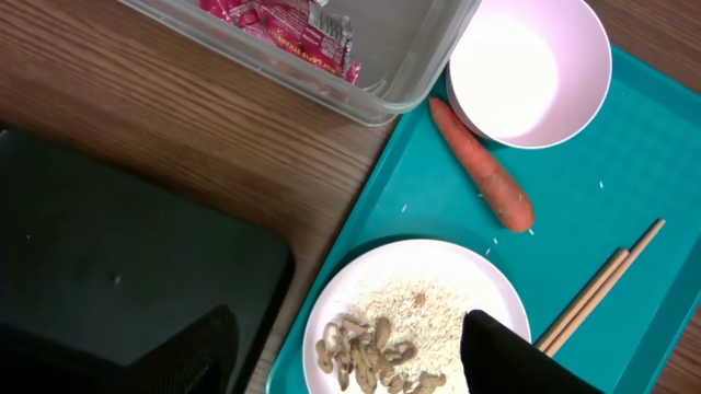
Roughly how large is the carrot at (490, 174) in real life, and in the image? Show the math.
Actual span: about 12.3 cm
Endpoints: (442, 101), (527, 229)
Span in pixels = sqrt((527 - 442)^2 + (229 - 101)^2) = 154 px
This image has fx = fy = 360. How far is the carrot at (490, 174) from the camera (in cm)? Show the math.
Distance from the camera = focal length * actual span / span in pixels = 360 * 12.3 / 154 = 28.8 cm
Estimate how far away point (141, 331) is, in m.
0.288
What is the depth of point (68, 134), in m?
0.282
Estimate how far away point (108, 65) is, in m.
0.282
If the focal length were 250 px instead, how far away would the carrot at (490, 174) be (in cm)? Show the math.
Distance from the camera = focal length * actual span / span in pixels = 250 * 12.3 / 154 = 20.0 cm
